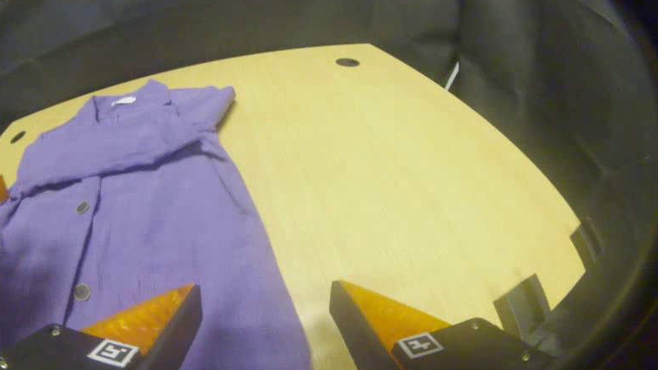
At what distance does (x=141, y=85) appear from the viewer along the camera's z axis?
0.455m

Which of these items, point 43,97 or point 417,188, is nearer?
point 417,188

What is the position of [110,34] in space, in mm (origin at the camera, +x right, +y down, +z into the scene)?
(-473, -393, 369)

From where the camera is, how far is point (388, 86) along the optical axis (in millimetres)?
457

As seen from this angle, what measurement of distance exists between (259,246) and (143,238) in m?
0.117

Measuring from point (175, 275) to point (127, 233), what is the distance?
7.6 cm

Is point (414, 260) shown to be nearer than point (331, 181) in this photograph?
Yes

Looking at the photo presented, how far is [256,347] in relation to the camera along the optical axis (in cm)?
16.8

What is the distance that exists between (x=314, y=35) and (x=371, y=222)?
54.7 centimetres

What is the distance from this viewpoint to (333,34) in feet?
1.914

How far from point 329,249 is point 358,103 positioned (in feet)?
0.897

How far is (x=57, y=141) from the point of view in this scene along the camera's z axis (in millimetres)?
273

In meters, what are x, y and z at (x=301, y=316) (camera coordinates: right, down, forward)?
(-0.016, 0.122, 0.198)

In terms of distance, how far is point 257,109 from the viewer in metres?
0.386

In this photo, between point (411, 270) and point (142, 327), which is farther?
point (411, 270)

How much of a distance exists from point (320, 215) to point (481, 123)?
0.340 meters

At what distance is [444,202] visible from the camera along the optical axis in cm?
28.9

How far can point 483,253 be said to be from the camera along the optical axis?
0.247 m

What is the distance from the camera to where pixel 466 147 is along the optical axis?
357 millimetres

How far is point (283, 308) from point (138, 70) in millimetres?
652

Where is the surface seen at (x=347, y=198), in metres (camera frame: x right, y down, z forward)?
(0.020, 0.016, 0.284)

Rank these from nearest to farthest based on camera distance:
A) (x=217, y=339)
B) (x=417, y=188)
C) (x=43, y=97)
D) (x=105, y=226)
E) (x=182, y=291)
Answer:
(x=182, y=291)
(x=217, y=339)
(x=105, y=226)
(x=417, y=188)
(x=43, y=97)

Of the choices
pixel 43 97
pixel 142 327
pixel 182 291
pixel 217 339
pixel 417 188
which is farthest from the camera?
pixel 43 97
